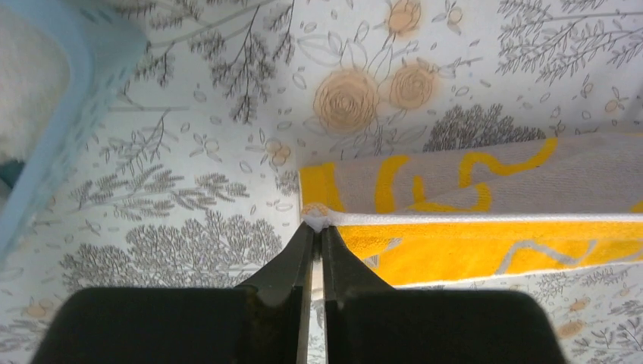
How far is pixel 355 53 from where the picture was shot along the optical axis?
18.4cm

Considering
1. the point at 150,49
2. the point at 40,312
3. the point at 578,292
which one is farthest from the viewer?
the point at 578,292

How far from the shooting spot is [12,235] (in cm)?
12.5

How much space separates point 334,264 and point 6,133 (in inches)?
5.07

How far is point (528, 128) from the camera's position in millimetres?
222

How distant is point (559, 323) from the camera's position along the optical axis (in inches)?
13.22

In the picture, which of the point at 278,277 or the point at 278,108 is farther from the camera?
the point at 278,108

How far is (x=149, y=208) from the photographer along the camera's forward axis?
21.1 centimetres

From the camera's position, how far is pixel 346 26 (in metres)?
0.177

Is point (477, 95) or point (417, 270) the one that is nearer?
point (477, 95)

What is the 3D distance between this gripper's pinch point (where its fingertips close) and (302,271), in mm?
59

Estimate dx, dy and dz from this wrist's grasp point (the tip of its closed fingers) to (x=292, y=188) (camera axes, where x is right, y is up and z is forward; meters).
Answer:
(-0.018, 0.017, 0.069)

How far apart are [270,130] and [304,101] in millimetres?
27

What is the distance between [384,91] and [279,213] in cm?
10.6

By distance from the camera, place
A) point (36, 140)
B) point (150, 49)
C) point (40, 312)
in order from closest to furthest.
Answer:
point (36, 140)
point (150, 49)
point (40, 312)

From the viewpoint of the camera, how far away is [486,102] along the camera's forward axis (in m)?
0.209

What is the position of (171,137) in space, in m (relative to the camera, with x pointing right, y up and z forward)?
(-0.089, 0.028, 0.191)

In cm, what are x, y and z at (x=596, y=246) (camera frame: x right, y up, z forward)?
(23.7, -5.3, 27.9)

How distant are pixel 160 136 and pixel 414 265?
0.203 metres

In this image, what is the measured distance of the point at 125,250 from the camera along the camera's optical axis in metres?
0.223

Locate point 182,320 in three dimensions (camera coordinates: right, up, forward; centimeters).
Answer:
(-1.4, -1.4, 3.2)

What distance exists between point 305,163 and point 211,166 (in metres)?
0.059

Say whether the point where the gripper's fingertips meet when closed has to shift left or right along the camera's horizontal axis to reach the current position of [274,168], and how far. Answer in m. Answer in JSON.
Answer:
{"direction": "left", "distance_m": 0.029}

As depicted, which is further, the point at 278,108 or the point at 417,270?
the point at 417,270

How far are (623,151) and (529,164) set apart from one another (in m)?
0.066

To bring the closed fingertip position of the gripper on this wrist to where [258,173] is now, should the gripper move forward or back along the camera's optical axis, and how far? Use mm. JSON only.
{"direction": "forward", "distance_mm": 60}

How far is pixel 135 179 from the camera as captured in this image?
200 millimetres
